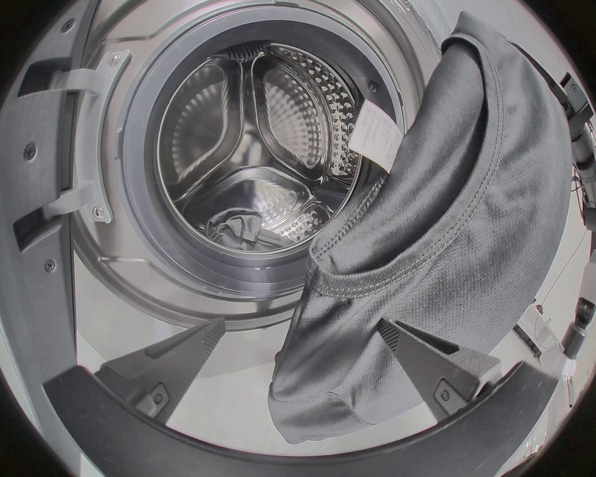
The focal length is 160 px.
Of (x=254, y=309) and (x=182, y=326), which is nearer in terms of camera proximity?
(x=182, y=326)

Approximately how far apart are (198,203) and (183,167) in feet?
0.318

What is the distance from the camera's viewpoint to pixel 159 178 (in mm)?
132

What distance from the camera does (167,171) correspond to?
289mm

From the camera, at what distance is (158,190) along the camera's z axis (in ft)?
0.428

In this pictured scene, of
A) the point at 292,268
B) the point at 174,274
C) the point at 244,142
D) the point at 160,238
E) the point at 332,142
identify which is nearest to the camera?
the point at 160,238

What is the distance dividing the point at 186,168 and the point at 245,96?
0.693 ft

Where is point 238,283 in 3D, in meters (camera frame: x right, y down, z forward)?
(-0.071, 0.054, 0.182)

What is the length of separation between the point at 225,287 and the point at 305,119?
18.36 inches

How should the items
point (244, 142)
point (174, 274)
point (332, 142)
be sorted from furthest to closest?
point (332, 142), point (244, 142), point (174, 274)

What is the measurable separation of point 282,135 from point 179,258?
15.15 inches

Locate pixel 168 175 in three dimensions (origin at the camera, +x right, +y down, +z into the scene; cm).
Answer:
(-29.8, -14.4, 29.5)

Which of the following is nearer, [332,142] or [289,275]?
[289,275]

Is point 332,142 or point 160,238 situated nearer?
point 160,238

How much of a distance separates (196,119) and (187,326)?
39.4cm

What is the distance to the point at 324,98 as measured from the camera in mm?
341

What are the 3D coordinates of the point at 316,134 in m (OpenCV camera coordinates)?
(0.055, -0.306, 0.427)

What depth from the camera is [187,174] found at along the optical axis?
1.044ft

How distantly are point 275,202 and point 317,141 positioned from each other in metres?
0.226

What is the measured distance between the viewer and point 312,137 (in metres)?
0.432

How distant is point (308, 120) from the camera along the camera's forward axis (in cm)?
39.8

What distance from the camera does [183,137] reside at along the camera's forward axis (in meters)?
0.274

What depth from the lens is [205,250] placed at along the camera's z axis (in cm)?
19.3
